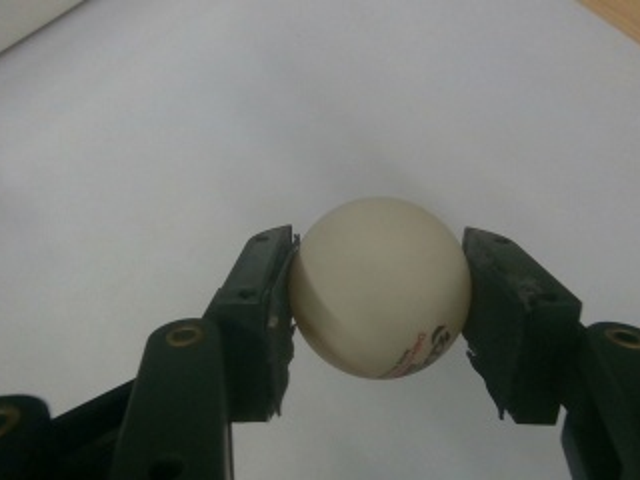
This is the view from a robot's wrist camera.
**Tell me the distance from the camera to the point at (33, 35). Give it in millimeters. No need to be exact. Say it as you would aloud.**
Two hundred eighty-five millimetres

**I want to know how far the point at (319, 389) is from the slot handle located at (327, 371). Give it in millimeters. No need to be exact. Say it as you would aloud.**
Not visible

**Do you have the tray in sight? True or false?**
False

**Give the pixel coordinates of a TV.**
Not in frame

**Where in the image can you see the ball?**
(381, 289)

